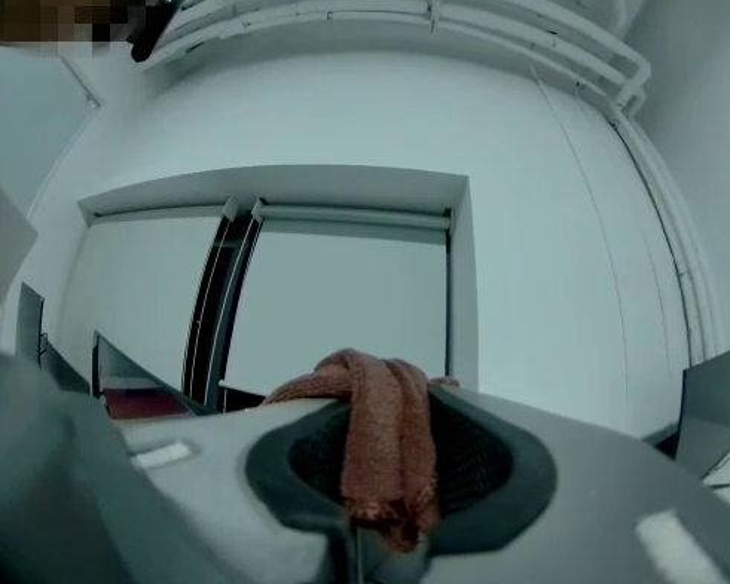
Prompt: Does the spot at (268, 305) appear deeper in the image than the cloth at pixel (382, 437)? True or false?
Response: True.

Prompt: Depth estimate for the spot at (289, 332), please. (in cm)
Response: That's 70.3 centimetres.

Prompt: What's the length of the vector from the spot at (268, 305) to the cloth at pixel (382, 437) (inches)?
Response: Looks like 28.7 inches.

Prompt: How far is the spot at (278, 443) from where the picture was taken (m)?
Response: Roughly 0.058 metres.

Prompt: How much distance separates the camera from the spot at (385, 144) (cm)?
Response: Depth: 62.6 centimetres.

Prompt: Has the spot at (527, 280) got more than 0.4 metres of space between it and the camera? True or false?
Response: True.

